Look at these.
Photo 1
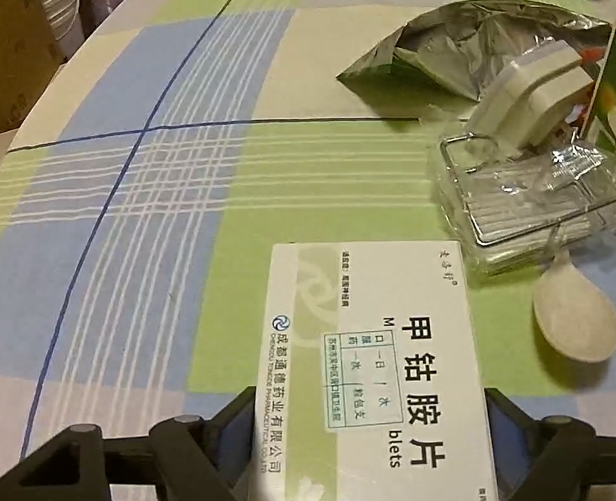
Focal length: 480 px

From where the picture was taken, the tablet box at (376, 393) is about 133 mm away.
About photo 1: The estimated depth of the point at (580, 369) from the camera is 157 mm.
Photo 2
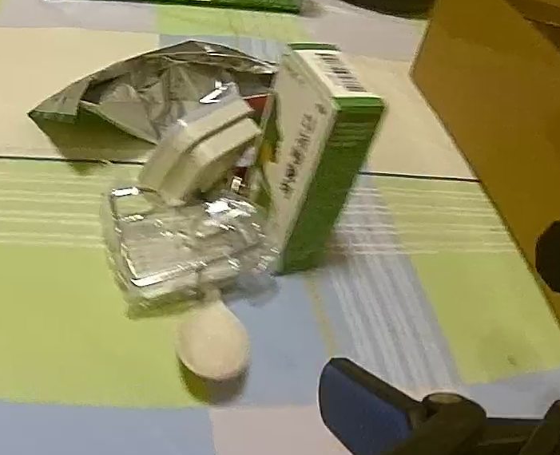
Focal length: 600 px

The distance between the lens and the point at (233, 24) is 538 mm.
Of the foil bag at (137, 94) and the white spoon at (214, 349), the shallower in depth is the white spoon.
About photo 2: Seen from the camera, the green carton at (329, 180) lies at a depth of 290 mm.
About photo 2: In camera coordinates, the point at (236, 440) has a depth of 255 mm.
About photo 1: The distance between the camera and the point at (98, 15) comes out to 1373 mm.
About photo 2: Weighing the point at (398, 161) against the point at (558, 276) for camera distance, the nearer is the point at (558, 276).
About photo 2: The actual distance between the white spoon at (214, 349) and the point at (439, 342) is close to 138 mm.
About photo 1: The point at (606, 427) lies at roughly 140 mm from the camera.
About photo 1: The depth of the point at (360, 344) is 144 mm.
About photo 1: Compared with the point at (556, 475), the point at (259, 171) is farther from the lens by 183 mm.
